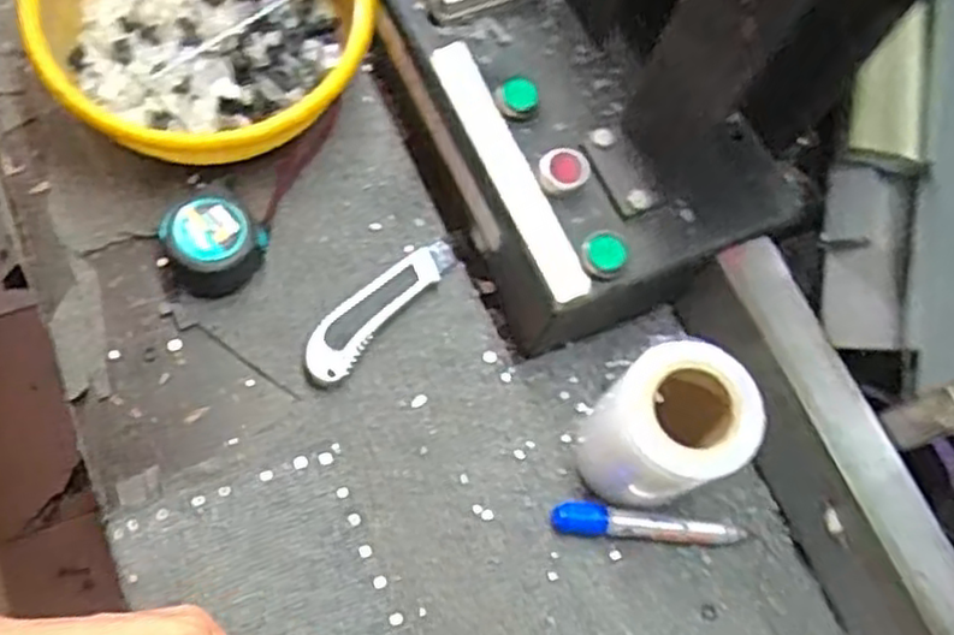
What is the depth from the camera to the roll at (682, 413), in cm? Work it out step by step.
Edge pixels: (579, 428), (767, 427)
Physical span parallel to the image plane ≈ 11.4 cm
Apparent span = √((767 - 579)² + (428 - 427)²) = 188 px
Focal length ≈ 870 px
Distance from the camera = focal length × physical span / apparent span = 870 × 11.4 / 188 = 52.8 cm
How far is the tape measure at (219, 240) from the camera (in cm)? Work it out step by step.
Edge pixels: (159, 241), (267, 241)
Physical span parallel to the image plane ≈ 7.3 cm
Apparent span = 267 - 159 = 108 px
Distance from the camera = focal length × physical span / apparent span = 870 × 7.3 / 108 = 58.8 cm
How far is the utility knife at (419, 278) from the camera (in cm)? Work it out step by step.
Edge pixels: (442, 240), (307, 380)
Physical span parallel to the image plane ≈ 13.3 cm
Apparent span = √((442 - 307)² + (380 - 240)²) = 194 px
Distance from the camera = focal length × physical span / apparent span = 870 × 13.3 / 194 = 59.6 cm
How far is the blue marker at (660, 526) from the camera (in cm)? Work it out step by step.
Edge pixels: (549, 516), (745, 531)
Physical span parallel to the image plane ≈ 12.6 cm
Apparent span = √((745 - 549)² + (531 - 516)²) = 197 px
Distance from the camera = focal length × physical span / apparent span = 870 × 12.6 / 197 = 55.6 cm
